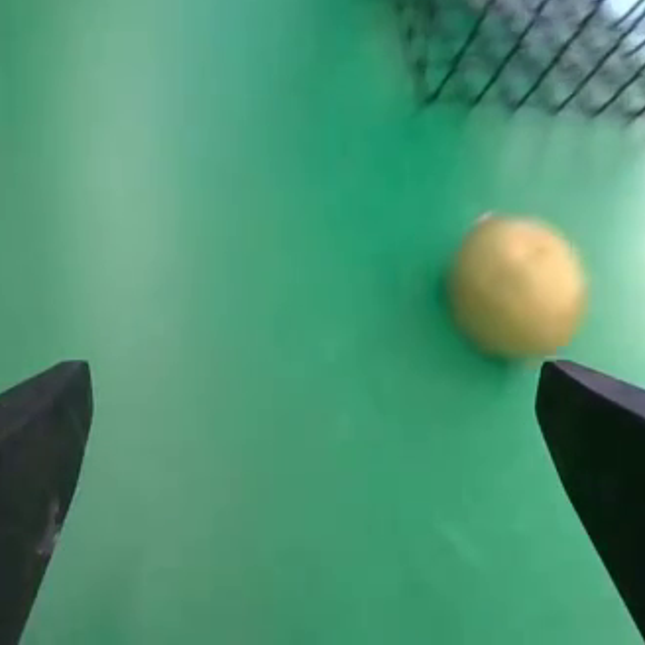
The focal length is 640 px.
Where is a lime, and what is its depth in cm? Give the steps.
Position in the image: (514, 286)
Edges: (511, 359), (521, 217)
Apparent size = √((521 - 511)² + (359 - 217)²) = 142 px
True size ≈ 5.7 cm
Distance = focal length · true size / apparent size = 640 · 5.7 / 142 = 25.7 cm
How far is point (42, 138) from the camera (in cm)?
28.7
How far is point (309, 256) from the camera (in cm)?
27.5
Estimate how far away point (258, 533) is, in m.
0.210
